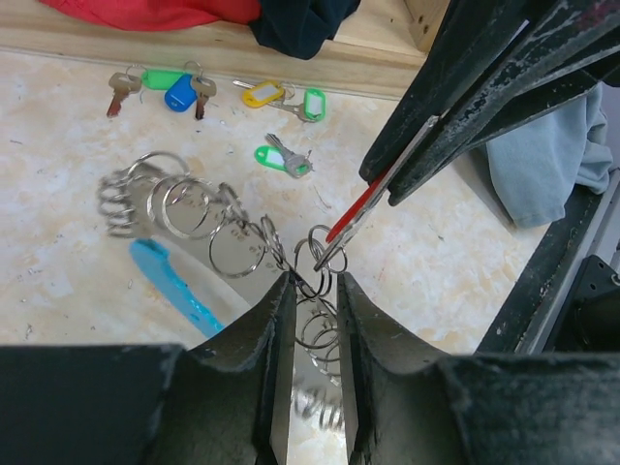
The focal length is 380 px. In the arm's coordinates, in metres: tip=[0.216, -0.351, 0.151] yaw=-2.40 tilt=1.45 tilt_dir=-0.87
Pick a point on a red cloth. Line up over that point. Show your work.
Red cloth: pixel (130, 15)
Where the gripper would land: (317, 281)
Gap right in the image ≈ -0.133 m
Gap up in the image ≈ 0.230 m
Image right, in the arm's axes = (cos(yaw), sin(yaw)) = (cos(-2.40), sin(-2.40)) = (-0.737, -0.675)
Image up, in the arm's axes = (-sin(yaw), cos(yaw)) = (0.675, -0.737)
Move = gap right × image right + gap up × image up = -0.133 × (-0.737, -0.675) + 0.230 × (0.675, -0.737) = (0.253, -0.080) m
Goal = tip + move = (0.216, -0.351) + (0.253, -0.080) = (0.469, -0.431) m
Distance to move = √(0.253² + (-0.080)²) = 0.265 m
Lined up before the move (within 0.02 m)? 0.265 ≥ 0.02, so no
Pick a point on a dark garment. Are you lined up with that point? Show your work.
Dark garment: pixel (292, 26)
Where the gripper would land: (317, 281)
Gap right in the image ≈ -0.012 m
Gap up in the image ≈ 0.231 m
Image right, in the arm's axes = (cos(yaw), sin(yaw)) = (cos(-2.40), sin(-2.40)) = (-0.737, -0.675)
Image up, in the arm's axes = (-sin(yaw), cos(yaw)) = (0.675, -0.737)
Move = gap right × image right + gap up × image up = -0.012 × (-0.737, -0.675) + 0.231 × (0.675, -0.737) = (0.165, -0.162) m
Goal = tip + move = (0.216, -0.351) + (0.165, -0.162) = (0.381, -0.513) m
Distance to move = √(0.165² + (-0.162)²) = 0.231 m
Lined up (within 0.02 m)? 0.231 ≥ 0.02, so no
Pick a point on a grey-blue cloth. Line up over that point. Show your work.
Grey-blue cloth: pixel (556, 152)
Where the gripper would land: (317, 281)
Gap right in the image ≈ 0.299 m
Gap up in the image ≈ 0.233 m
Image right, in the arm's axes = (cos(yaw), sin(yaw)) = (cos(-2.40), sin(-2.40)) = (-0.737, -0.675)
Image up, in the arm's axes = (-sin(yaw), cos(yaw)) = (0.675, -0.737)
Move = gap right × image right + gap up × image up = 0.299 × (-0.737, -0.675) + 0.233 × (0.675, -0.737) = (-0.063, -0.374) m
Goal = tip + move = (0.216, -0.351) + (-0.063, -0.374) = (0.153, -0.725) m
Distance to move = √((-0.063)² + (-0.374)²) = 0.379 m
Lined up before the move (within 0.02 m)? 0.379 ≥ 0.02, so no
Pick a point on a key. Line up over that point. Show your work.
Key: pixel (126, 84)
Where the gripper would land: (317, 281)
Gap right in the image ≈ -0.139 m
Gap up in the image ≈ 0.221 m
Image right, in the arm's axes = (cos(yaw), sin(yaw)) = (cos(-2.40), sin(-2.40)) = (-0.737, -0.675)
Image up, in the arm's axes = (-sin(yaw), cos(yaw)) = (0.675, -0.737)
Move = gap right × image right + gap up × image up = -0.139 × (-0.737, -0.675) + 0.221 × (0.675, -0.737) = (0.252, -0.069) m
Goal = tip + move = (0.216, -0.351) + (0.252, -0.069) = (0.468, -0.420) m
Distance to move = √(0.252² + (-0.069)²) = 0.261 m
Lined up before the move (within 0.02 m)? 0.261 ≥ 0.02, so no
